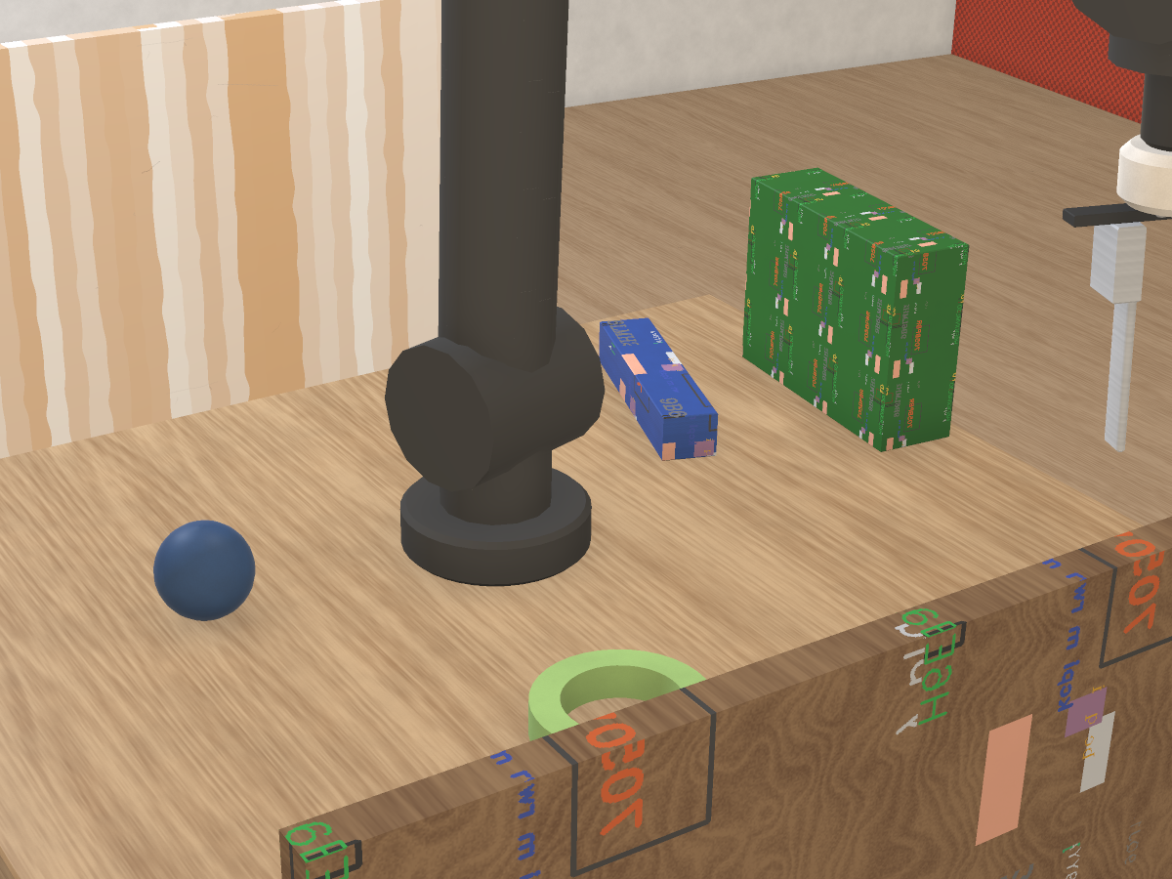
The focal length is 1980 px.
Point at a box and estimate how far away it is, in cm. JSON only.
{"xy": [854, 306], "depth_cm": 156.5}
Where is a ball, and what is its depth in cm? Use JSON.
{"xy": [204, 570], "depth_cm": 128.3}
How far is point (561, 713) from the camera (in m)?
1.185
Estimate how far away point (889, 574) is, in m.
1.393
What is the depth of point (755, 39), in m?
5.187
